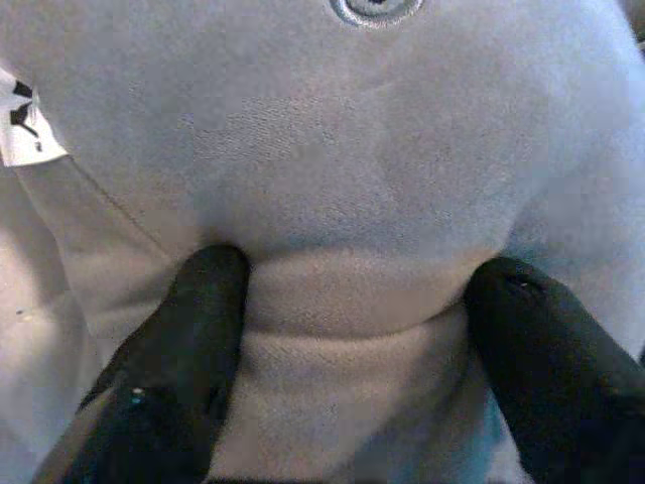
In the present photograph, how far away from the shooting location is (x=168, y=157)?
0.272 ft

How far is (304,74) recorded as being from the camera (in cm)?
7.5

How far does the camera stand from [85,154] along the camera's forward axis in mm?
87

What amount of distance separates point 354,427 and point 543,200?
0.202ft

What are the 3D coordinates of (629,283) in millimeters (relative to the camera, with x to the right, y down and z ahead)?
(69, 9, 93)

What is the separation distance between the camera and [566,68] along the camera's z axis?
0.254ft

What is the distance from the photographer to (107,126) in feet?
0.27

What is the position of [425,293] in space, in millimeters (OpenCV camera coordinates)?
(21, 10, 85)

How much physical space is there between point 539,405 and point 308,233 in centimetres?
5.1

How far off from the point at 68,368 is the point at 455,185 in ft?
0.38

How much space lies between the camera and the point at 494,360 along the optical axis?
8.3 centimetres

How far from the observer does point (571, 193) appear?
0.280ft

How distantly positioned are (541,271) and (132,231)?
0.09m

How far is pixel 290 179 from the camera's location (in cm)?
7.9

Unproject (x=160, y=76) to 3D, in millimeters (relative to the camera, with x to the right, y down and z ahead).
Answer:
(-30, -32, 77)

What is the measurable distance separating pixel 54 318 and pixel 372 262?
0.09 metres

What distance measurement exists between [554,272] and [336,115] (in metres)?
0.06

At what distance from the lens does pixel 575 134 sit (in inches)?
3.16
